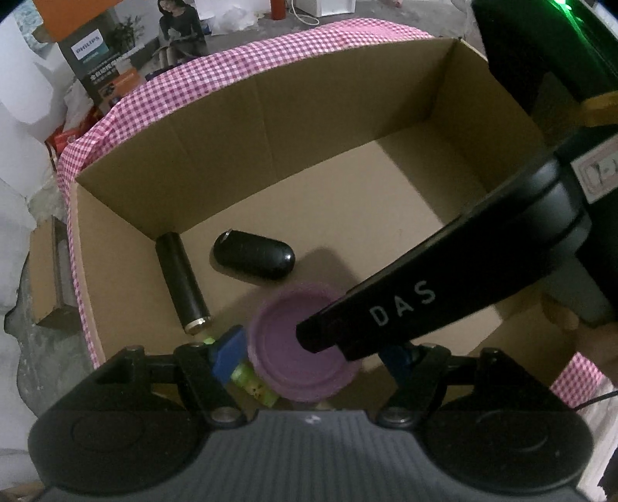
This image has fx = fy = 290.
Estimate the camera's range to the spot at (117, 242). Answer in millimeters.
About 170 mm.

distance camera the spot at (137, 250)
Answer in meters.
About 0.197 m.

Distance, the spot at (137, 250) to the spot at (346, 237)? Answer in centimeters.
About 17.3 cm.

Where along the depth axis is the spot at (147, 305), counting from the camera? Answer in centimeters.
About 17.6 cm.

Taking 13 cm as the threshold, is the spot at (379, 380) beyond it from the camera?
Yes.

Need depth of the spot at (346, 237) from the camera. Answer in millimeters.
About 245 mm.

